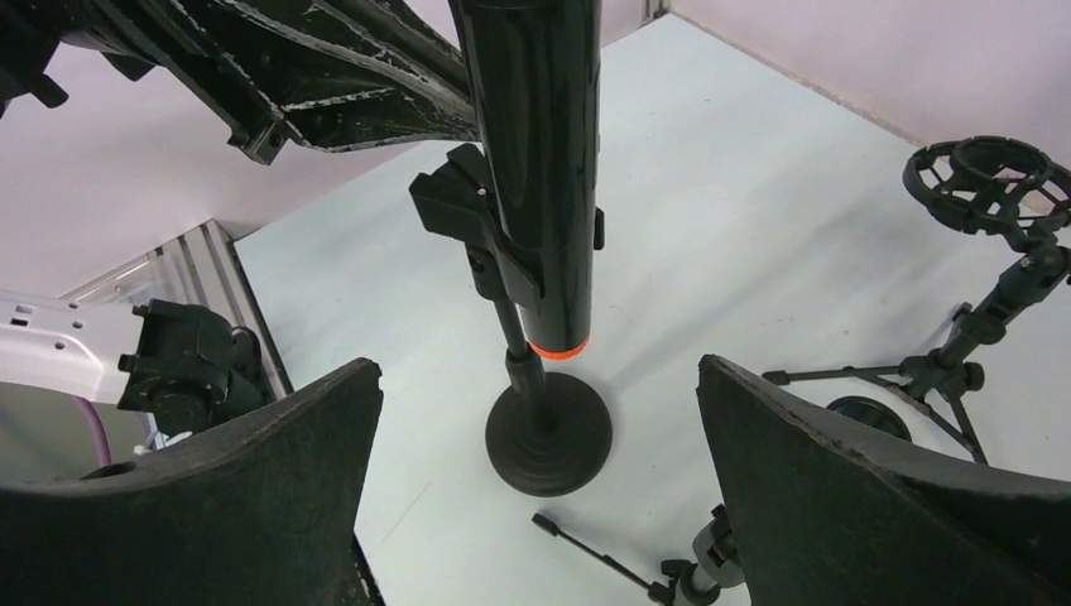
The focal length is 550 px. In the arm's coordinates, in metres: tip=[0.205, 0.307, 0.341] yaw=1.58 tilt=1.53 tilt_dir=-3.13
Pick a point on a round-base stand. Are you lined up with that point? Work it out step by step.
Round-base stand: at (548, 455)
Going straight down, the gripper lands at: (605, 584)
Error right in the image ≈ -0.039 m
Error up in the image ≈ 0.097 m
Image right, in the arm's axes = (cos(yaw), sin(yaw)) = (cos(1.58), sin(1.58)) = (-0.009, 1.000)
Image up, in the arm's axes = (-sin(yaw), cos(yaw)) = (-1.000, -0.009)
Move = error right × image right + error up × image up = -0.039 × (-0.009, 1.000) + 0.097 × (-1.000, -0.009) = (-0.097, -0.040) m
Goal = tip + move = (0.205, 0.307) + (-0.097, -0.040) = (0.108, 0.267) m
Distance to move = √((-0.097)² + (-0.040)²) = 0.105 m
Lined up (within 0.02 m)? 0.105 ≥ 0.02, so no
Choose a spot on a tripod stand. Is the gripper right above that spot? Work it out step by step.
Tripod stand: at (971, 198)
Going straight down, the gripper lands at: (605, 584)
Error right in the image ≈ 0.261 m
Error up in the image ≈ 0.188 m
Image right, in the arm's axes = (cos(yaw), sin(yaw)) = (cos(1.58), sin(1.58)) = (-0.009, 1.000)
Image up, in the arm's axes = (-sin(yaw), cos(yaw)) = (-1.000, -0.009)
Move = error right × image right + error up × image up = 0.261 × (-0.009, 1.000) + 0.188 × (-1.000, -0.009) = (-0.190, 0.259) m
Goal = tip + move = (0.205, 0.307) + (-0.190, 0.259) = (0.015, 0.566) m
Distance to move = √((-0.190)² + 0.259²) = 0.321 m
Lined up (within 0.02 m)? 0.321 ≥ 0.02, so no
